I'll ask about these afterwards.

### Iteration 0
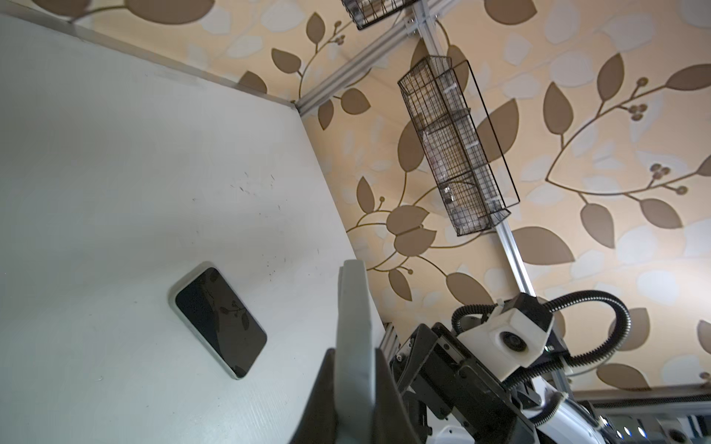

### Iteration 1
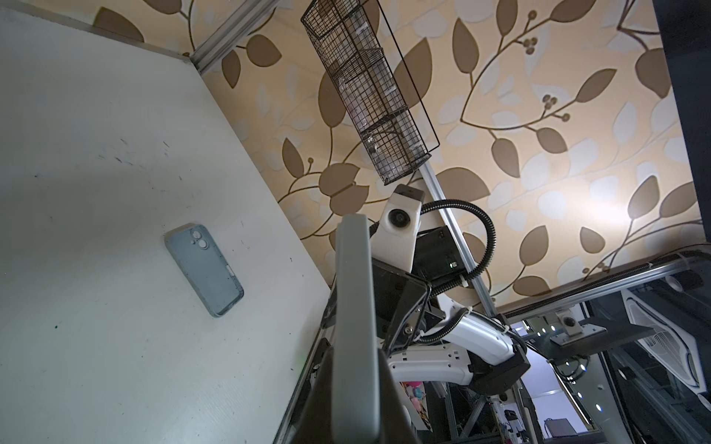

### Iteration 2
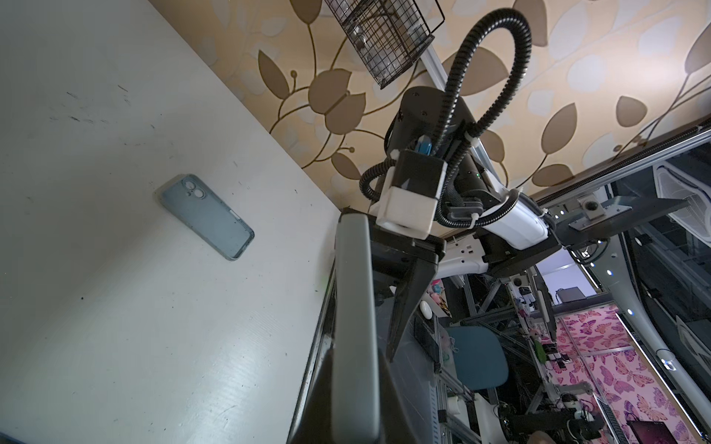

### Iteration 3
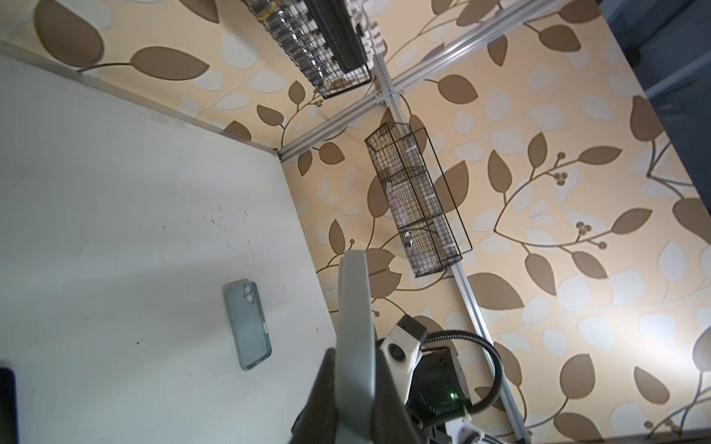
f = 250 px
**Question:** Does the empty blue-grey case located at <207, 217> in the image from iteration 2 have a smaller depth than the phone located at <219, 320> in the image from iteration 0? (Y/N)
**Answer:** N

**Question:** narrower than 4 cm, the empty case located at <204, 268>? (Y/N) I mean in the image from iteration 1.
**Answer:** N

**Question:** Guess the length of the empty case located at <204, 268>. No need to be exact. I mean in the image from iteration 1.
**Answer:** 16 cm

